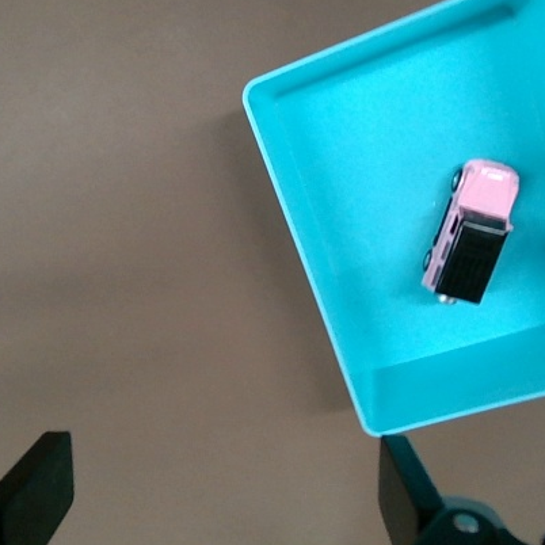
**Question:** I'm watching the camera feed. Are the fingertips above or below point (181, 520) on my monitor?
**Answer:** In the 2D image, the fingertips are above point (181, 520).

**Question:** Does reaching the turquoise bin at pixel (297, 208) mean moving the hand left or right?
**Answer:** Going by the photo, right.

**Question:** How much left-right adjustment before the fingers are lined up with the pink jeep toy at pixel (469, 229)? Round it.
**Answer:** 0.19 metres to the right to line up with the pink jeep toy at pixel (469, 229).

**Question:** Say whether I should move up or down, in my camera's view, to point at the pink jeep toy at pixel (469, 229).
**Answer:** Up, in the image.

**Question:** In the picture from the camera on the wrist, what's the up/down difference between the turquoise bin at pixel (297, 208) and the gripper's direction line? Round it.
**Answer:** Approximately 0.07 metres up.

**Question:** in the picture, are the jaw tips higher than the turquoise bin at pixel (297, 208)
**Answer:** No.

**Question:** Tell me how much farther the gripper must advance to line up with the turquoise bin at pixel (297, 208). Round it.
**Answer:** About 0.31 metres along the axis.

